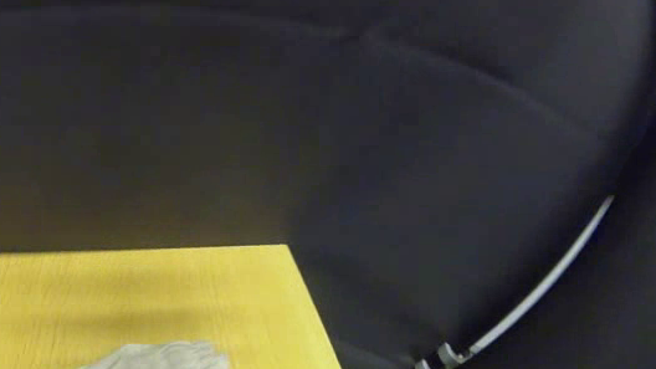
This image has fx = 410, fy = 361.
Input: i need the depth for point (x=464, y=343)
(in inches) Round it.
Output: Approximately 16 inches.
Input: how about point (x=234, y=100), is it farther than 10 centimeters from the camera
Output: yes
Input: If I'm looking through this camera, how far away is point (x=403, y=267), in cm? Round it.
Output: It's 36 centimeters away.
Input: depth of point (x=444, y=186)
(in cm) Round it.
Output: Maybe 31 centimeters.
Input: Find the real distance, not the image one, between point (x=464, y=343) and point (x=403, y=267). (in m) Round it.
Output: It comes to 0.14 meters.
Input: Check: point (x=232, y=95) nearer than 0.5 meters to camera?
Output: yes
